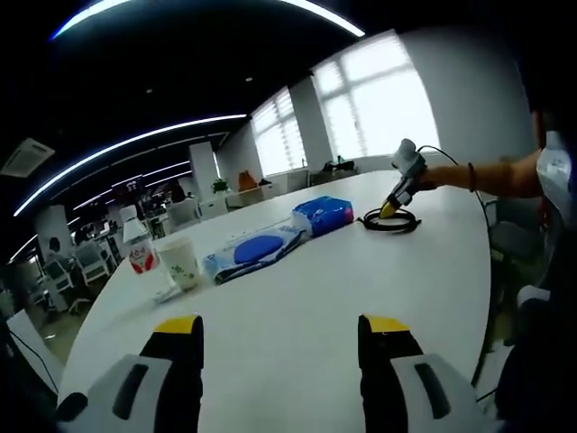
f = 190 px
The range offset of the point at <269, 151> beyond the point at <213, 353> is 419 centimetres.
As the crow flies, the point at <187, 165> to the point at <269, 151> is 271 centimetres.
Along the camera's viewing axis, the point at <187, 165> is 512 centimetres out.
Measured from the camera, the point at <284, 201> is 103 centimetres away.
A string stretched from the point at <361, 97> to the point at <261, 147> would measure 298 centimetres.
